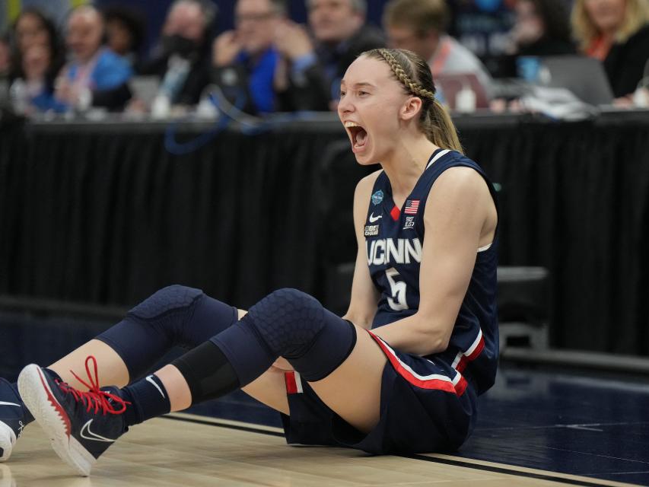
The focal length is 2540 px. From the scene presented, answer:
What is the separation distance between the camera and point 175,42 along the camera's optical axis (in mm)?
15064

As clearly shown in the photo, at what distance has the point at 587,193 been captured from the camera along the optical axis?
9.38 meters

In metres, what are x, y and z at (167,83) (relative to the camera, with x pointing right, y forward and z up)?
(-0.89, 14.46, 0.91)

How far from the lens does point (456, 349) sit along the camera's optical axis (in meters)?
5.68

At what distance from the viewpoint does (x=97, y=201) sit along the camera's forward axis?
507 inches

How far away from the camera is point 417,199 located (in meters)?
5.70

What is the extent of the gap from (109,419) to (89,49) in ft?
35.0

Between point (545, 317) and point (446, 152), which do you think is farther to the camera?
point (545, 317)

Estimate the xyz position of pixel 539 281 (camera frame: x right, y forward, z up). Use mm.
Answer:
(786, 9311, -138)

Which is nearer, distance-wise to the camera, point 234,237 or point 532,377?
point 532,377

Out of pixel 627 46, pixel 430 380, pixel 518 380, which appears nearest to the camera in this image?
pixel 430 380

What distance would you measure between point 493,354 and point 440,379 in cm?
35

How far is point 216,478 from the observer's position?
5.08m

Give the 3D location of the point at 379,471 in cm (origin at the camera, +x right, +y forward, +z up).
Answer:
(11, 526, -47)

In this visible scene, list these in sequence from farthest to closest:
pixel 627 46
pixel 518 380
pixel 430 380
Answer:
pixel 627 46, pixel 518 380, pixel 430 380

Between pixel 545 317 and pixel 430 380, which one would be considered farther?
pixel 545 317

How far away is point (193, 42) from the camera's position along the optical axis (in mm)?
14861

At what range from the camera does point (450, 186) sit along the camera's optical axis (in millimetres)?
5578

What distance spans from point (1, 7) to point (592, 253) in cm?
1545

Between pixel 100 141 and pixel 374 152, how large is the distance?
7.28 m

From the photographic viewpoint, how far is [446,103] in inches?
425

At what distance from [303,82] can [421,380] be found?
684 cm

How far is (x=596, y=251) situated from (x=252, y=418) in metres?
2.67
